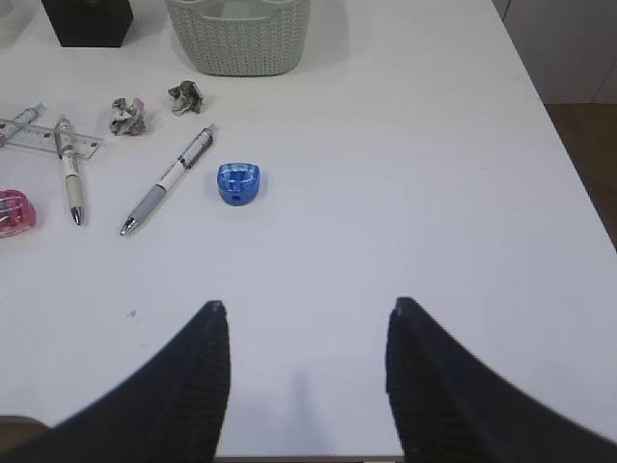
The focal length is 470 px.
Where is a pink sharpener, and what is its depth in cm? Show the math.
Position in the image: (17, 216)
Endpoints: (17, 191), (17, 233)
Span in pixels = 233 - 191 = 42 px
True span ~ 3.7 cm
Depth = focal length * true span / span in pixels = 470 * 3.7 / 42 = 41.4 cm
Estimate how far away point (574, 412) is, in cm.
31.8
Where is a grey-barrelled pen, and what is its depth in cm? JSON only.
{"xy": [202, 142], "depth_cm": 46.2}
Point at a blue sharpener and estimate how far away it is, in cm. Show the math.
Position in the image: (238, 177)
Endpoints: (238, 163), (238, 205)
Span in pixels = 205 - 163 = 42 px
True span ~ 4.0 cm
Depth = focal length * true span / span in pixels = 470 * 4.0 / 42 = 44.8 cm
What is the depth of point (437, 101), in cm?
51.4
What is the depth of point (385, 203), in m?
0.427
